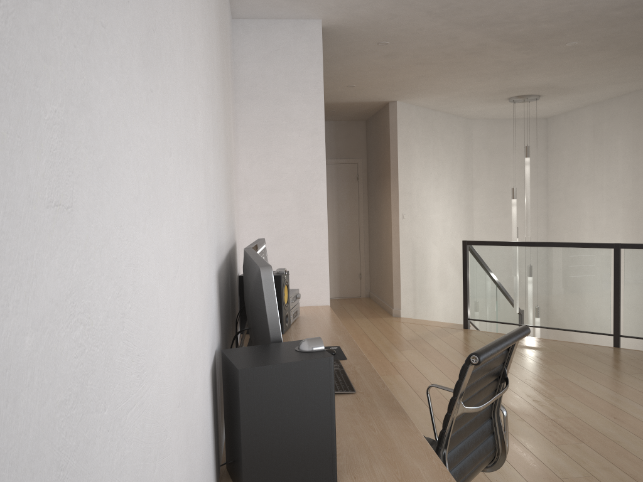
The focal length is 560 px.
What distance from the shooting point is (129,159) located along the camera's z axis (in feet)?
1.84

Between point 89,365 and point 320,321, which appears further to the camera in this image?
point 320,321

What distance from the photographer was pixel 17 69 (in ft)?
0.99

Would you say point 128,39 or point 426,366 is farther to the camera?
point 426,366

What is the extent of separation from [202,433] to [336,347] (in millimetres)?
1657

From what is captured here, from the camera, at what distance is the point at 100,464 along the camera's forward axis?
0.42 m

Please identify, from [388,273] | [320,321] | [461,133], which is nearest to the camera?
[320,321]

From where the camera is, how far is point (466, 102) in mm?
7129

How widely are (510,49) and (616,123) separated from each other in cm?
324

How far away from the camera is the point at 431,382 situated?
447cm

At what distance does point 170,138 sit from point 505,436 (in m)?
1.84

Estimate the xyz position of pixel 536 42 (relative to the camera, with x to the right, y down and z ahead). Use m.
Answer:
(1.73, -1.59, 4.47)

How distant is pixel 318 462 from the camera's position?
1377mm

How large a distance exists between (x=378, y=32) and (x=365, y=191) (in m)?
4.49

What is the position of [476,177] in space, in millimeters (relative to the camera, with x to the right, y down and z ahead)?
(2415, -984, 8687)

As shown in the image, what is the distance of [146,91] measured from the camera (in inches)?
26.0

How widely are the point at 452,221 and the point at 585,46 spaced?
3754mm

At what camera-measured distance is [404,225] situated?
7.06m

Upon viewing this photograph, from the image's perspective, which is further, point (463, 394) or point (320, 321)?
point (320, 321)

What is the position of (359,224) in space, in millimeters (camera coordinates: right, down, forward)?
(581, -255, 8523)

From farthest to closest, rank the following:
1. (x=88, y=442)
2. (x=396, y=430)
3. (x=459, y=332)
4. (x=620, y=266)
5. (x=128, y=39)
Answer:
(x=459, y=332), (x=620, y=266), (x=396, y=430), (x=128, y=39), (x=88, y=442)

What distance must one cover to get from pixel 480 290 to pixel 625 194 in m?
2.47

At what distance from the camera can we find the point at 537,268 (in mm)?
5772
